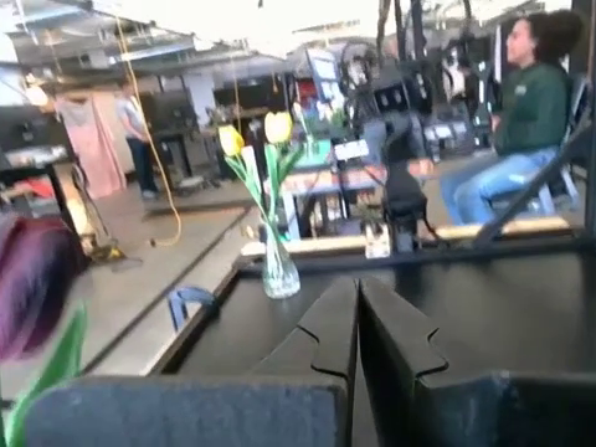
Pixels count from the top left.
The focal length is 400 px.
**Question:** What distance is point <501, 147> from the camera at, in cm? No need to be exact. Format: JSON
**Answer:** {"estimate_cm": 206}

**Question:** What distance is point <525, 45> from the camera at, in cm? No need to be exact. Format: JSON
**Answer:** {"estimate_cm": 189}

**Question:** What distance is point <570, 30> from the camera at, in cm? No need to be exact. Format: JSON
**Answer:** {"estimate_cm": 182}

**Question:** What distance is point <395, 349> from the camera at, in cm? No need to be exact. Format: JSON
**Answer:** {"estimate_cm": 7}

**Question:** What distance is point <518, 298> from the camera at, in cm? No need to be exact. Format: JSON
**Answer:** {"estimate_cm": 60}

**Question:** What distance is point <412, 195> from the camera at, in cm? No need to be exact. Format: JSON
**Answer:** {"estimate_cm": 77}

